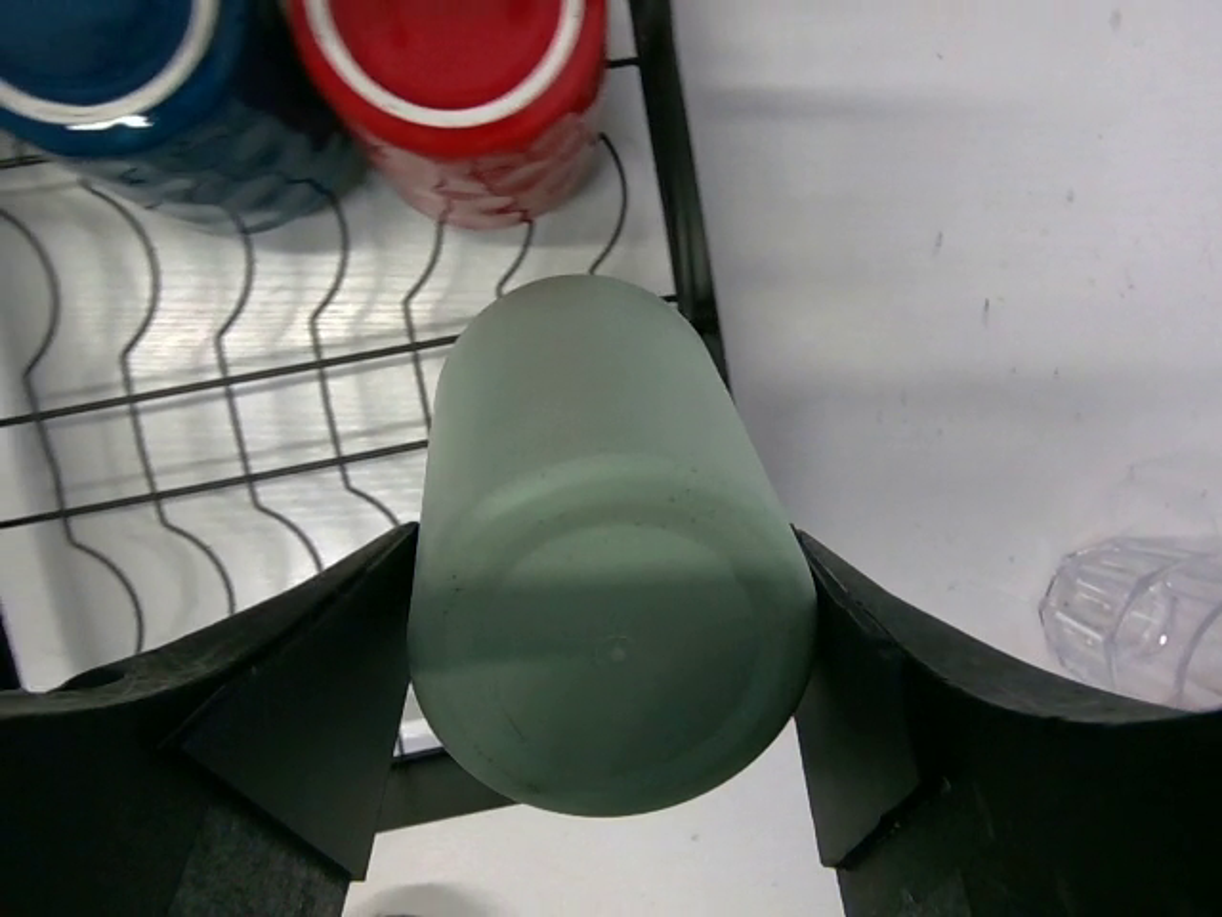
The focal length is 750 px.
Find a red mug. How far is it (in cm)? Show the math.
Location: (468, 96)
Edge pixels: (340, 114), (594, 114)
Size in pixels = 594 - 340 = 254 px
Actual size ≈ 7.1 cm
Depth = focal length * actual size / size in pixels = 750 * 7.1 / 254 = 21.0 cm
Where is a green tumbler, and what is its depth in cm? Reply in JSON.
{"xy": [613, 621], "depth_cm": 10.8}
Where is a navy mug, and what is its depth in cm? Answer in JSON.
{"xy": [180, 104], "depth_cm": 18.9}
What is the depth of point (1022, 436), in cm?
33.4
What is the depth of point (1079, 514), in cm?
34.0
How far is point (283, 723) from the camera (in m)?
0.09
